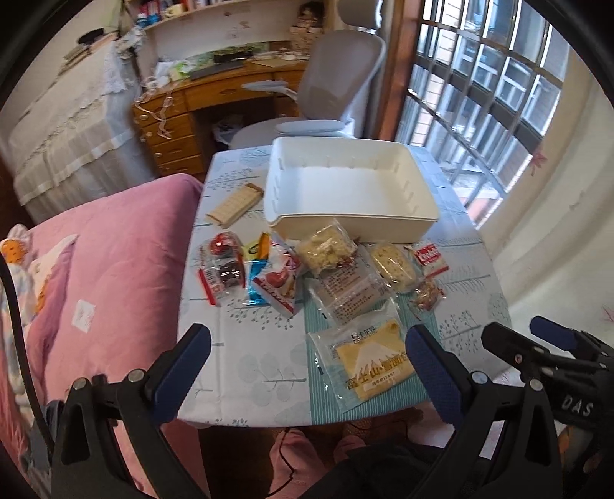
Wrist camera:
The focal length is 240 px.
camera range to the yellow bread pack at (x=368, y=357) (meters)	0.318
estimated depth of the grey office chair at (x=338, y=85) (meters)	0.730
the pink bed at (x=108, y=261) to the wafer bar at (x=234, y=204) dist (meters)	0.514
estimated depth of the wooden desk at (x=184, y=115) (meters)	1.023
camera range to the Cookie pack at (x=430, y=255) (meters)	0.418
